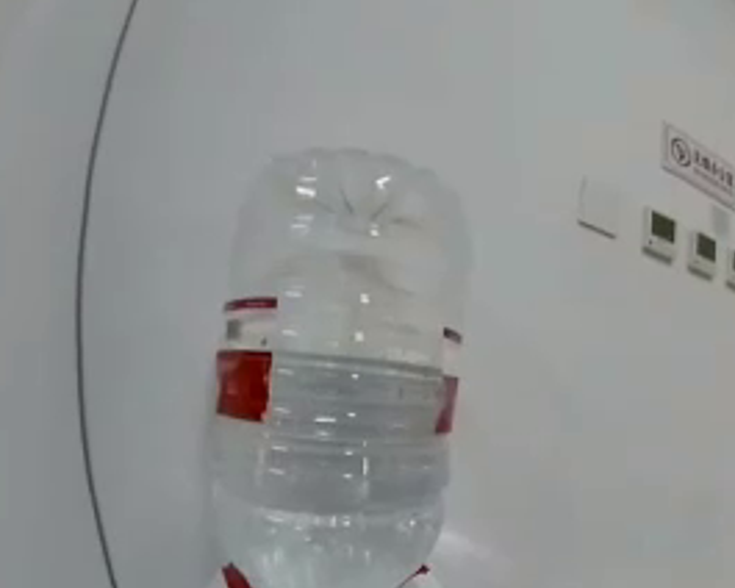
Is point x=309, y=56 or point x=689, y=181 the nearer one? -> Point x=309, y=56.
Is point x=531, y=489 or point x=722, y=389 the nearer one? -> Point x=531, y=489.
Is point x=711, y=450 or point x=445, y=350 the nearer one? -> Point x=445, y=350.
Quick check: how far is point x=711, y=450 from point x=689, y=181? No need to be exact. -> 63 cm.
